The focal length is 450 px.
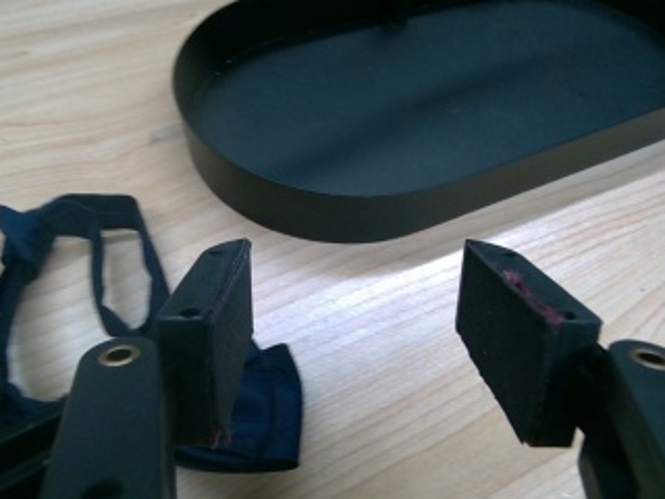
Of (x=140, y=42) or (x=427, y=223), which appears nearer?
(x=427, y=223)

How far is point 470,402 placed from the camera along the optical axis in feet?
0.499

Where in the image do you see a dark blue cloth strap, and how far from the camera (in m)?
(30, 238), 0.158 m

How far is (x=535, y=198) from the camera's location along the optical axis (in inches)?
8.13

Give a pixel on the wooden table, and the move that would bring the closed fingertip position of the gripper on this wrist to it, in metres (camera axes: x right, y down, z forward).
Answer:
(19, 125), offset (-0.157, -0.068, 0.098)

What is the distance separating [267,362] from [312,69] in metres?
0.166

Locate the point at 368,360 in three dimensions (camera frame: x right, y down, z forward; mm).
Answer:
(13, 39, 158)

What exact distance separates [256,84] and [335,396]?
167mm

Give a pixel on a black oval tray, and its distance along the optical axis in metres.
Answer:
(310, 202), 0.166 metres

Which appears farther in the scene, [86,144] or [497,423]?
[86,144]

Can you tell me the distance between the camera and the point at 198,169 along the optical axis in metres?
0.197

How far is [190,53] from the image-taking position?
8.33 inches

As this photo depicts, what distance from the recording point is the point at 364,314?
0.551 ft

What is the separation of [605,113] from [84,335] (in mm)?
267

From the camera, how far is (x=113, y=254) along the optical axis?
0.175m

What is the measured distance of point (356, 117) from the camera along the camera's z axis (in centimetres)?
22.7

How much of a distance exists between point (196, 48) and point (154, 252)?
0.109 metres

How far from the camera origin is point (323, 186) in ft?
0.660

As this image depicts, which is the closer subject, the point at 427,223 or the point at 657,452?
the point at 657,452

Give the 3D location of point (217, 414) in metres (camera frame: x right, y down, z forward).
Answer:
(-0.019, 0.027, 0.074)
